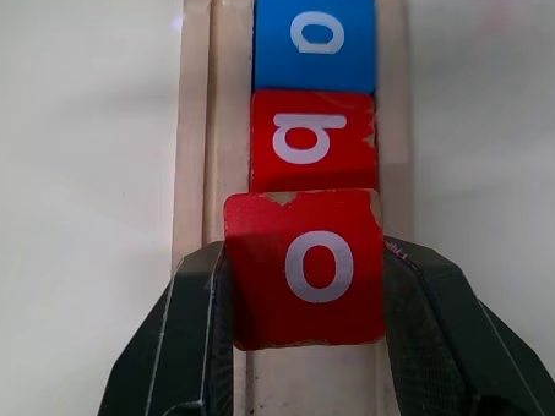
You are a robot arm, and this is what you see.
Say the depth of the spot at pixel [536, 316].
13.0 centimeters
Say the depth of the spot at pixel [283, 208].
9.7 centimeters
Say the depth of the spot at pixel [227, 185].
12.3 centimeters
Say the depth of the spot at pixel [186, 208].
12.4 centimeters
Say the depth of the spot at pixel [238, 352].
11.6 centimeters
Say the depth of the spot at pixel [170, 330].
6.7 centimeters
